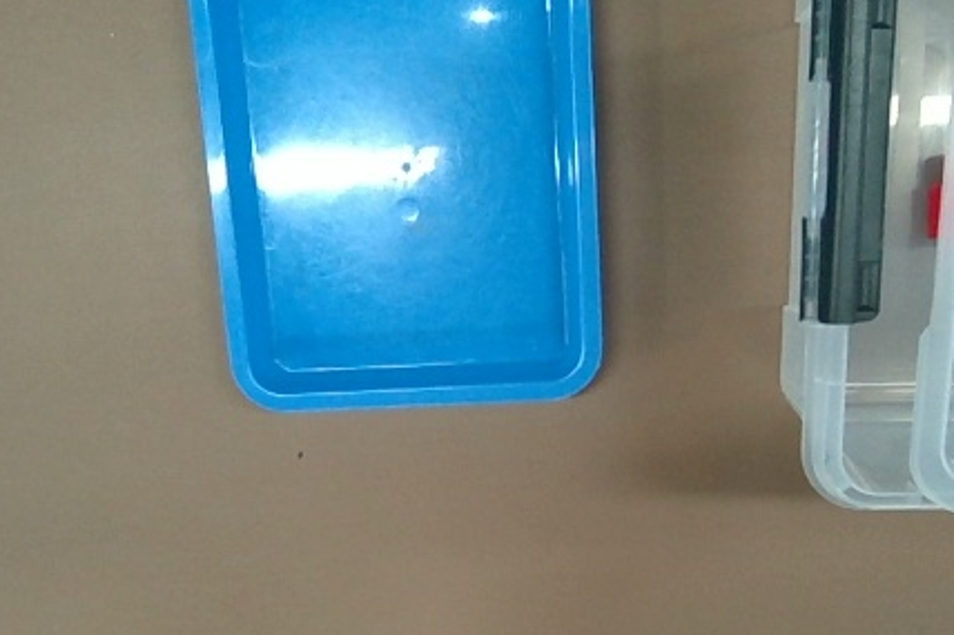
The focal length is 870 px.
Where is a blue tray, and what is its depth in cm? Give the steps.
Location: (395, 47)
Edges: (208, 167), (592, 139)
Span in the image = sqrt((592 - 208)^2 + (167 - 139)^2) = 385 px
Real span: about 26.3 cm
Distance = focal length * real span / span in the image = 870 * 26.3 / 385 = 59.4 cm
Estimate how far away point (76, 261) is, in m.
0.631
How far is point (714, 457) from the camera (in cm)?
63.9
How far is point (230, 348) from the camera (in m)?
0.613
